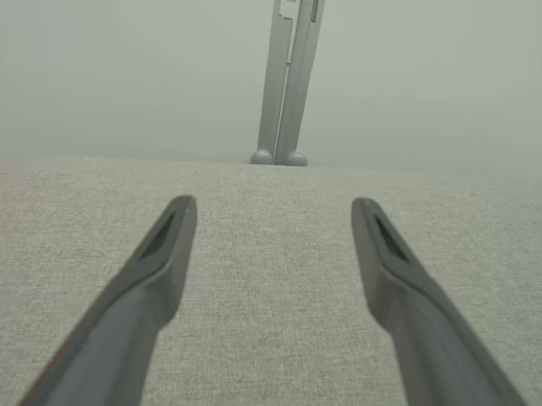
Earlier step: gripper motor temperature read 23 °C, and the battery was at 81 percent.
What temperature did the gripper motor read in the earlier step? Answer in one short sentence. The gripper motor read 23 °C.
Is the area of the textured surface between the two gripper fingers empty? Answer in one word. Yes
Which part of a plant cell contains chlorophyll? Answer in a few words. The chloroplasts
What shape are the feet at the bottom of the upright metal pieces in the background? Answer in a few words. Rounded, like small domes
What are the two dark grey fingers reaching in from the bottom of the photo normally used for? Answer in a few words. Gripping and holding objects
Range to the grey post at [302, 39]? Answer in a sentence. The grey post at [302, 39] has a depth from the camera of 60.7 cm.
